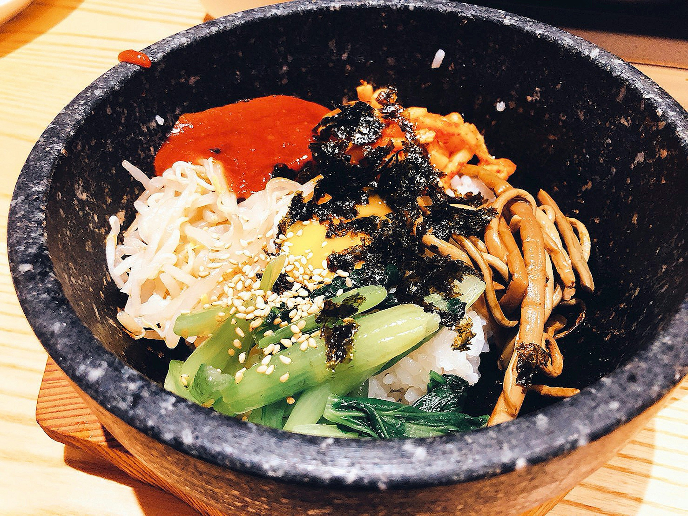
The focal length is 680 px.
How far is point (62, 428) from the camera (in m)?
0.18
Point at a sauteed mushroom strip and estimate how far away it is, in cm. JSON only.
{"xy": [570, 242], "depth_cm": 19.3}
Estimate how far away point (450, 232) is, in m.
0.19
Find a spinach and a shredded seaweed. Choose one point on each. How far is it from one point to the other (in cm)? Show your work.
Spinach: at (406, 416), depth ≈ 16.2 cm
Shredded seaweed: at (407, 199), depth ≈ 19.7 cm
Difference in the image plane ≈ 5.5 cm
Depth difference = 19.7 - 16.2 = 3.5 cm
Total distance = √(difference in the image plane² + depth difference²) = √(5.5² + 3.5²) = 6.5 cm
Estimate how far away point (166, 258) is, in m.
0.19
